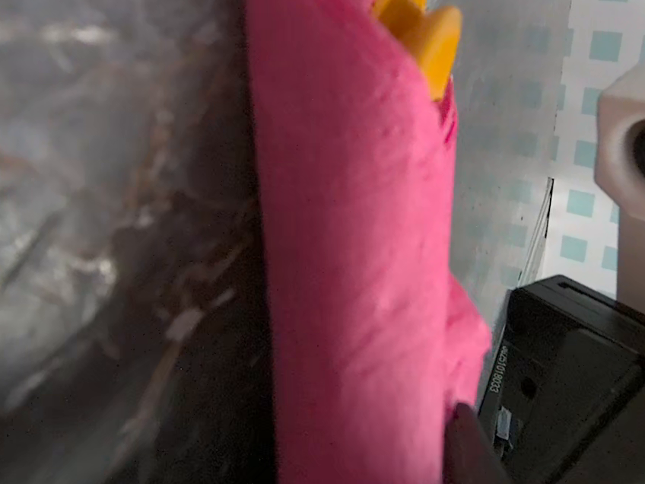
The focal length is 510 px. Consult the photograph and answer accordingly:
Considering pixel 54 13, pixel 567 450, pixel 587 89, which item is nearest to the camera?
pixel 54 13

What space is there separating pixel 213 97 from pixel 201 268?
0.021m

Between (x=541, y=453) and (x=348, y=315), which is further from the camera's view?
(x=541, y=453)

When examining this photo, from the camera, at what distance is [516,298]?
0.558 feet

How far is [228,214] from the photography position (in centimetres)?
7.1

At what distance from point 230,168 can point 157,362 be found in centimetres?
2.3

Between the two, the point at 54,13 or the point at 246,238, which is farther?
the point at 246,238

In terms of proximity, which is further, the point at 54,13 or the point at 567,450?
the point at 567,450

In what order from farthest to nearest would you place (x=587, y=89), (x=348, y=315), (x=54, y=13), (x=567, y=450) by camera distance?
(x=587, y=89), (x=567, y=450), (x=348, y=315), (x=54, y=13)

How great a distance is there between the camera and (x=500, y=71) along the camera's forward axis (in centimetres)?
20.8

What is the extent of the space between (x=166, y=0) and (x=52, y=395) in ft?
0.125

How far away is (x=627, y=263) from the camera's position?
0.491 ft

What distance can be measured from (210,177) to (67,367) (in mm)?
24

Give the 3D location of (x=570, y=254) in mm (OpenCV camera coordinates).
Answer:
(317, 13, 631)

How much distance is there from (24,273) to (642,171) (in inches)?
4.87

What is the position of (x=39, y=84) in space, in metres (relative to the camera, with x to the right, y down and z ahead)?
(-0.024, -0.013, 0.045)

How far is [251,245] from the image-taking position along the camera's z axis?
3.06 inches

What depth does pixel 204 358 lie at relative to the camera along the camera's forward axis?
7.5 cm

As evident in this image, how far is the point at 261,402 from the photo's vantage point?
9.1cm

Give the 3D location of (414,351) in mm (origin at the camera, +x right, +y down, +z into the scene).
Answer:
(12, 13, 68)

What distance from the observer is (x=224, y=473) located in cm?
8.6

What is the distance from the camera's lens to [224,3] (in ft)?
0.197
